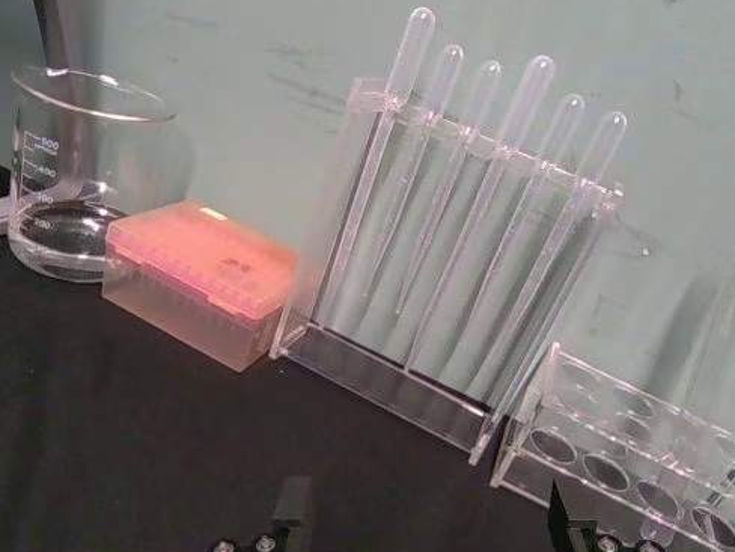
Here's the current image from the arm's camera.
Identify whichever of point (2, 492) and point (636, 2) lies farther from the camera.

point (636, 2)

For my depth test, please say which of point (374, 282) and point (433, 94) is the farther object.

point (374, 282)

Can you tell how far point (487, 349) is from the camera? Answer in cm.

41.6

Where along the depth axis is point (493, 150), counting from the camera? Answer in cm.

34.4

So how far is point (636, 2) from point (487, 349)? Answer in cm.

23.2

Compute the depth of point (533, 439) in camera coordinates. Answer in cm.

36.5

